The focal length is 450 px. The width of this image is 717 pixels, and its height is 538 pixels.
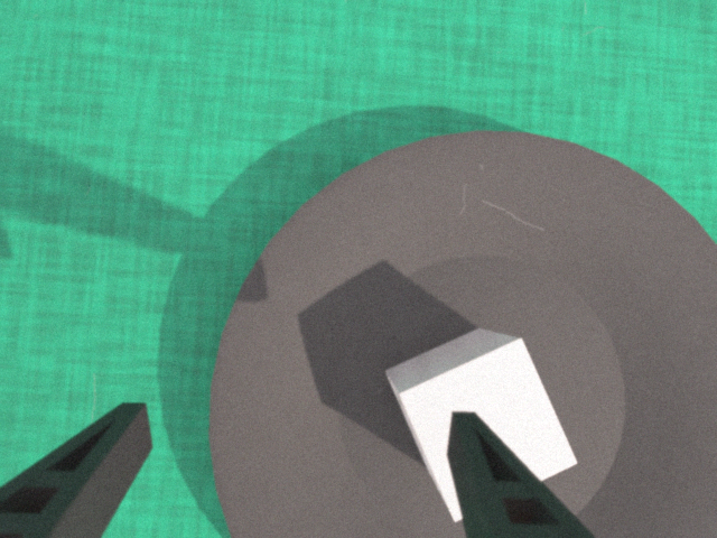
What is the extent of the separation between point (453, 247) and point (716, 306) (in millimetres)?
88

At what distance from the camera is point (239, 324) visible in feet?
0.454

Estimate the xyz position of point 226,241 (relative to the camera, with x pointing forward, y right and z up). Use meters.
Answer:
(0.160, -0.047, 0.010)

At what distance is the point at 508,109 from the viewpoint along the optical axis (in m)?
0.168

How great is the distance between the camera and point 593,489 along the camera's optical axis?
15.8 cm

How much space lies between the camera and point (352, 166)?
0.164 meters

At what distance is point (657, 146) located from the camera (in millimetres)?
170

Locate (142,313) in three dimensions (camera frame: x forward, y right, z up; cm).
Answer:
(15.8, -7.6, -1.6)

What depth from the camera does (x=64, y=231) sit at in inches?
6.22

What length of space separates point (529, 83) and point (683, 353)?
0.363 feet

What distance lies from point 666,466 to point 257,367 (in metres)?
0.143

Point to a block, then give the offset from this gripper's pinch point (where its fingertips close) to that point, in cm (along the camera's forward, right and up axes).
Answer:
(486, 389), offset (2.7, 4.7, 0.1)

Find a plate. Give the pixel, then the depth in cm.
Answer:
[444, 278], 15.9 cm

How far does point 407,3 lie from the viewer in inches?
6.64

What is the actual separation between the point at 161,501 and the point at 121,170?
0.117m

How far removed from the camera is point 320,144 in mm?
164
